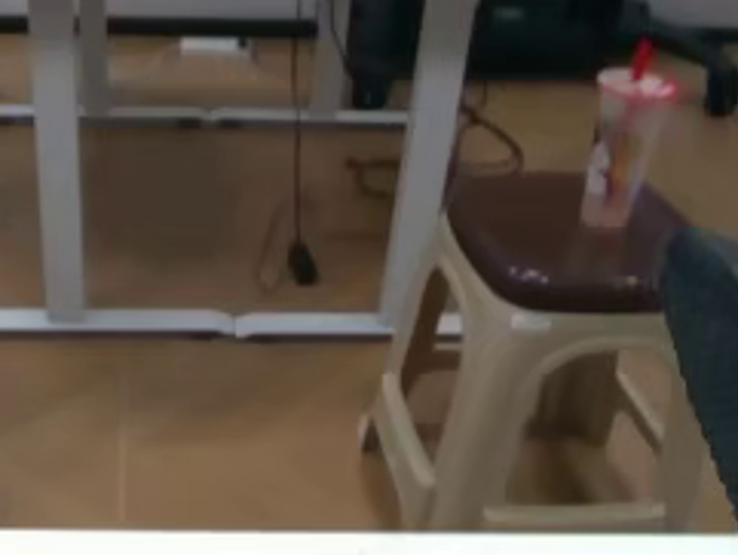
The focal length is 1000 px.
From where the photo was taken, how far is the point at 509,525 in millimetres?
1267

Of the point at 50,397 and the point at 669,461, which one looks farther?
the point at 50,397

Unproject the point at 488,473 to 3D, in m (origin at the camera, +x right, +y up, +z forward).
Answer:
(0.139, -0.238, 1.239)

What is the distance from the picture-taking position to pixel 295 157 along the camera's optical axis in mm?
2408

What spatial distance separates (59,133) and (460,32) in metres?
0.63

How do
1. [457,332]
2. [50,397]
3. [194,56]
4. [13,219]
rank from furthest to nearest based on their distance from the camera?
[194,56] → [13,219] → [457,332] → [50,397]

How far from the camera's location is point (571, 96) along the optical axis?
2941 millimetres

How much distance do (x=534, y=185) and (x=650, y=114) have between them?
197 mm

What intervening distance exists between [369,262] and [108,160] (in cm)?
69.7

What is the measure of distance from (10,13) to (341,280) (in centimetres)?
171.6

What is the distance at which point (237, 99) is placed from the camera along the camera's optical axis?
105.76 inches

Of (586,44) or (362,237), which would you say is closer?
(362,237)

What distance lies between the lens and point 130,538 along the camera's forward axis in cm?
42.8

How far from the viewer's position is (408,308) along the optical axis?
4.702 feet

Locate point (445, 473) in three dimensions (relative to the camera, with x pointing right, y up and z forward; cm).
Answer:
(9.0, -24.3, 125.8)

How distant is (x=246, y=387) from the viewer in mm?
1649

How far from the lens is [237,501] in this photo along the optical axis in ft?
4.71

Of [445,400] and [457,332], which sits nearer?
[445,400]

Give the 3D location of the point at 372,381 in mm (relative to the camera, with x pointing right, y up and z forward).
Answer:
(0, -177, 1708)

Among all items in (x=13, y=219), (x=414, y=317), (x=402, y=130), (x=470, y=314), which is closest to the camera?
(x=470, y=314)

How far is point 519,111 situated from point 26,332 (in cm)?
160.4

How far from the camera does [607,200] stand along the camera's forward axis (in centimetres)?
124.3

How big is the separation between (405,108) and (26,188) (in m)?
1.08
